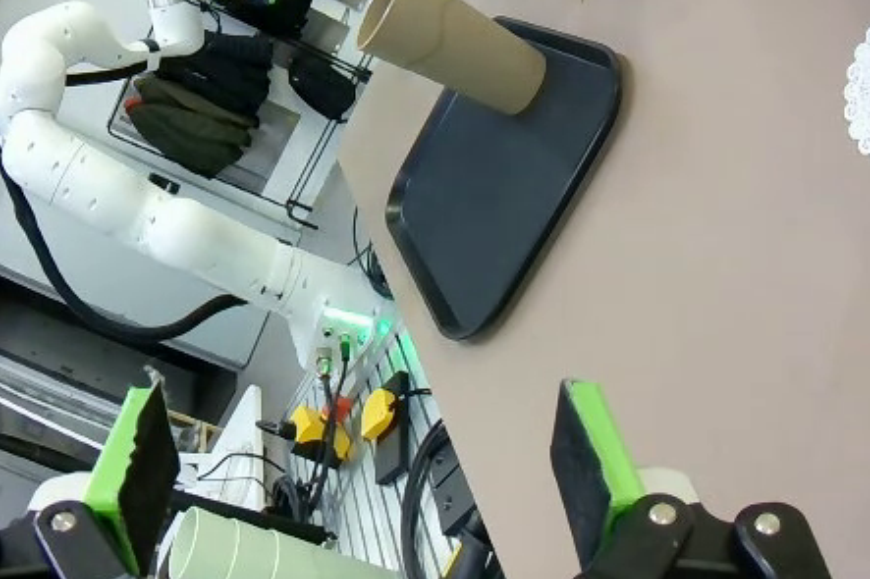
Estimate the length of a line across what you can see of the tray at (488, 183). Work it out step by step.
Actual size ≈ 26.7 cm
Opposite edges: (423, 295), (572, 36)
Apparent size = √((572 - 423)² + (295 - 36)²) = 299 px
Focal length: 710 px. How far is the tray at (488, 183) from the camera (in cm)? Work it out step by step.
Depth = focal length × actual size / apparent size = 710 × 26.7 / 299 = 63.4 cm
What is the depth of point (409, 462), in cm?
84.4
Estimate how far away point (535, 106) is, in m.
0.609
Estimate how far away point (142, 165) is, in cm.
445.1
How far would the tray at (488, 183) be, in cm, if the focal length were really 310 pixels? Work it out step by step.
Depth = focal length × actual size / apparent size = 310 × 26.7 / 299 = 27.7 cm
